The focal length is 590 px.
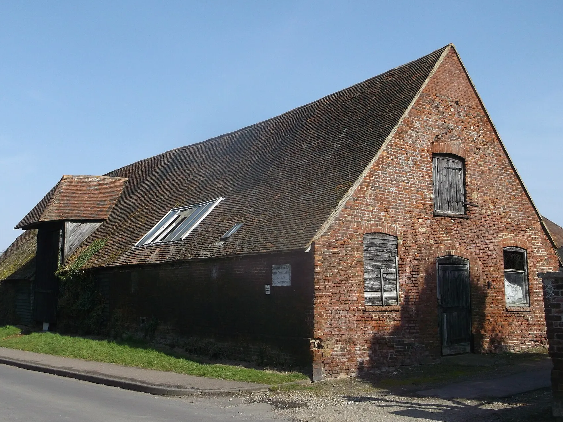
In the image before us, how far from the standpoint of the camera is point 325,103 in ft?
63.9

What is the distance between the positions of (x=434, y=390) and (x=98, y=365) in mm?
8706

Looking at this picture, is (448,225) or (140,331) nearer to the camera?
(448,225)

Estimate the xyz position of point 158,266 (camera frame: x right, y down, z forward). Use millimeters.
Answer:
(-3733, 1673, 17810)

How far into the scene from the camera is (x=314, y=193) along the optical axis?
48.0 ft

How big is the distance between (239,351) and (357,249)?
4022 millimetres

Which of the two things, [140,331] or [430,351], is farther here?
[140,331]

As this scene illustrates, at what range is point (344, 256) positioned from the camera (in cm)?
1351

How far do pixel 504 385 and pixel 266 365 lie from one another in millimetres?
5156

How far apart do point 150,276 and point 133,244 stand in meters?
1.93

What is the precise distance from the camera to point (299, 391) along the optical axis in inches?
461

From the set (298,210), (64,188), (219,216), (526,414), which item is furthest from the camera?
(64,188)

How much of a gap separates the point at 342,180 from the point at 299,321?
3529 millimetres

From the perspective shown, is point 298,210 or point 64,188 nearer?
point 298,210

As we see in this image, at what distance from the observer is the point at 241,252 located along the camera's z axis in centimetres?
1425

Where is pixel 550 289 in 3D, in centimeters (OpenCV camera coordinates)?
(398, 116, 893)

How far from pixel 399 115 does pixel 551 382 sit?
8.11 m

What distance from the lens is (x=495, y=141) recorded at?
17396mm

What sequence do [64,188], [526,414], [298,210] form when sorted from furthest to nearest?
1. [64,188]
2. [298,210]
3. [526,414]

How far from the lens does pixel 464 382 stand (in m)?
12.7

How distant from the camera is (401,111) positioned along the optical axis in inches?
599

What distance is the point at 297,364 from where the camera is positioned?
13.0m

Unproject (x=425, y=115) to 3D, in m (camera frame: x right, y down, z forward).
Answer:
(3.77, -2.50, 15.66)
